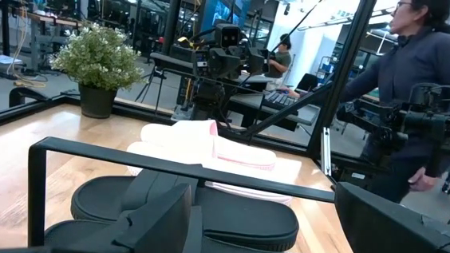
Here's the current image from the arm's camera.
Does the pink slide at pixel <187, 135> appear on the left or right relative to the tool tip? Confirmed: left.
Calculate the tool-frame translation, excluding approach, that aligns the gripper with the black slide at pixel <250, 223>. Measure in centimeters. Aligning the claw with the black slide at pixel <250, 223> in gripper coordinates takes 0.2 centimeters to the right and 12.4 centimeters down.
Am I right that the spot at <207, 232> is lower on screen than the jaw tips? Yes.
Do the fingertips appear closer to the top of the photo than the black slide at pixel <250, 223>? Yes.
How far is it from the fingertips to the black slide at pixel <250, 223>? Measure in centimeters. Around 19.2 centimeters to the black slide at pixel <250, 223>.
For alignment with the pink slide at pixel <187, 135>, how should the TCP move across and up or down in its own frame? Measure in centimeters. The sideways and vertical offset from the gripper's axis to the pink slide at pixel <187, 135> is 10.3 centimeters to the left and 8.1 centimeters down.
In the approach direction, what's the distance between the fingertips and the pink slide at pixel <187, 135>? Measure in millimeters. Approximately 333 millimeters.
